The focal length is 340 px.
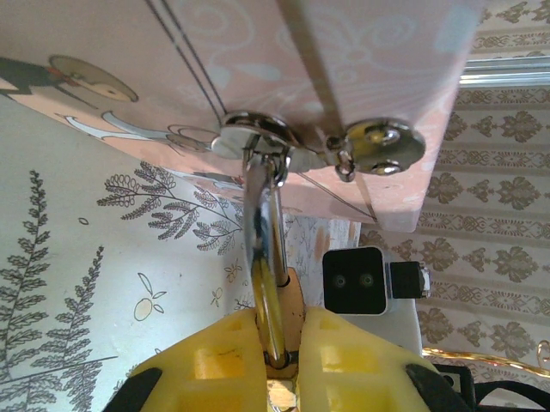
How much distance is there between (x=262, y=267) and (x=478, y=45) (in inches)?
31.25

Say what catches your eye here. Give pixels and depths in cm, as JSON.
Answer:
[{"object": "metal clasp", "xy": [253, 142], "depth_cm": 6.9}, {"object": "silvery shackle", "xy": [260, 240], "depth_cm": 6.8}]

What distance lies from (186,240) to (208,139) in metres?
0.067

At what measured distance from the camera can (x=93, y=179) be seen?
0.092 metres

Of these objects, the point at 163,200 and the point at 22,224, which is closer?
the point at 22,224

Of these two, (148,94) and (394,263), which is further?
(394,263)

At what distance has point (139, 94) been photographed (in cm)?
6.3

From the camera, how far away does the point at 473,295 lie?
648 mm

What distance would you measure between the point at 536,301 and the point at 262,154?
2.462 feet

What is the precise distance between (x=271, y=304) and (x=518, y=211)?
2.460 ft

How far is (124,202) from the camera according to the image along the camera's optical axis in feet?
0.338

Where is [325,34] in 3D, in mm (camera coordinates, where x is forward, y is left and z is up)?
(44, -6, 23)

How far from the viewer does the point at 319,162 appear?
0.083 meters

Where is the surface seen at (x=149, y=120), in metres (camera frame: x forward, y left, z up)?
(0.074, 0.029, 0.019)

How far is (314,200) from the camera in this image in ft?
0.406

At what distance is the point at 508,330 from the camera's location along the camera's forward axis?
617mm

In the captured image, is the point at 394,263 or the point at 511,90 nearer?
the point at 394,263

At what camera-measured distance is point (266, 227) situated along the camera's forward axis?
68 millimetres
